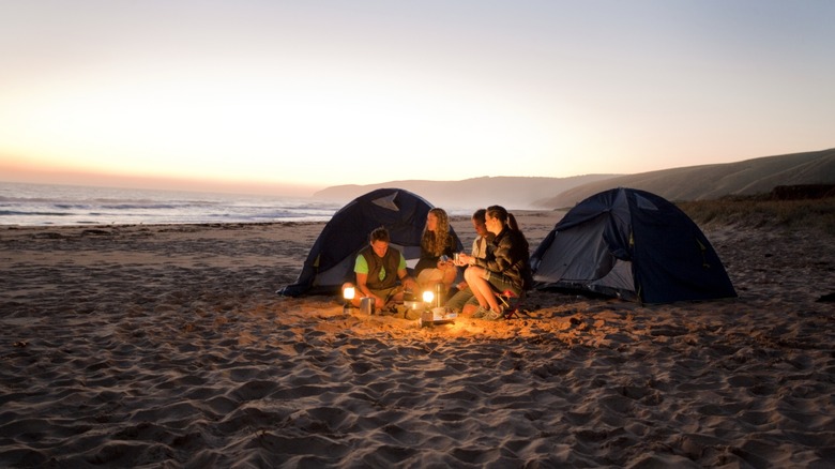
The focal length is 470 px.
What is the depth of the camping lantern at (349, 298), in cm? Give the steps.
Edge pixels: (347, 286), (347, 313)
Real span ≈ 38.7 cm
Span in the image = 313 - 286 = 27 px
Depth = focal length × real span / span in the image = 470 × 38.7 / 27 = 673.7 cm
